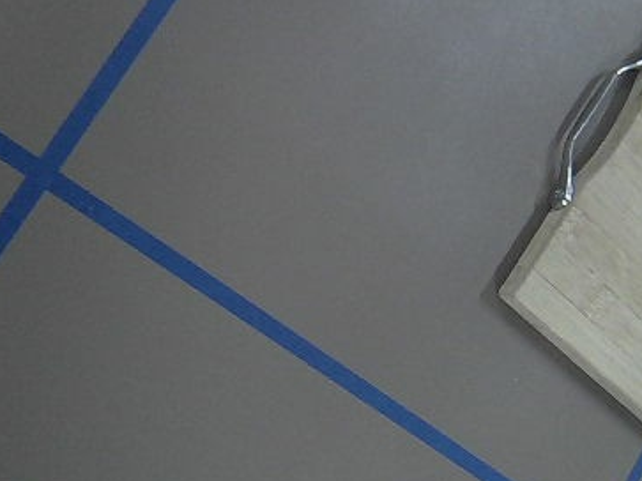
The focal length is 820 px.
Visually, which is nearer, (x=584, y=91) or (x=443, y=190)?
(x=443, y=190)

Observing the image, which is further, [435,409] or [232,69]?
[435,409]

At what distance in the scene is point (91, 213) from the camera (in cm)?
38.0

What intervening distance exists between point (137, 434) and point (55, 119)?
0.500ft

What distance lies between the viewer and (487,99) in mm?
463

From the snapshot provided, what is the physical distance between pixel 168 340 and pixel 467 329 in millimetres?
171

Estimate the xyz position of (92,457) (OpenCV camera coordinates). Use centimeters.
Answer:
(-10.9, 10.3, 38.3)

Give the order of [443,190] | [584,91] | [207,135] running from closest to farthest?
[207,135] < [443,190] < [584,91]

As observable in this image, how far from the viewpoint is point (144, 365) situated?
391 mm

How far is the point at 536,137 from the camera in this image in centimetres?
47.8

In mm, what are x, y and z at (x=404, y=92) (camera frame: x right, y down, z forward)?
(43, -77, 443)

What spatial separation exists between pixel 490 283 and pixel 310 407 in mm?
127

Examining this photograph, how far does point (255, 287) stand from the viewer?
1.355ft

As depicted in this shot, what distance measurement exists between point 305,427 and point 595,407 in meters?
0.19

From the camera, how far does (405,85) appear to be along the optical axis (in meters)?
0.44

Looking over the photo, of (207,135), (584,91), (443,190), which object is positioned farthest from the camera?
(584,91)

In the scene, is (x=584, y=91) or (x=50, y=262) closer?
(x=50, y=262)

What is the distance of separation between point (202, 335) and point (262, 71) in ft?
0.43

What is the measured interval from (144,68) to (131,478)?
196 millimetres

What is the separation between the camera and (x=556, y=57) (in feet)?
1.58

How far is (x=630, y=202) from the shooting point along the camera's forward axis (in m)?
0.49

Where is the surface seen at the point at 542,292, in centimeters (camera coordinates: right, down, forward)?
(12.4, 3.0, 46.6)

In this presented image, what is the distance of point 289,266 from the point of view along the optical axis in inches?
16.53
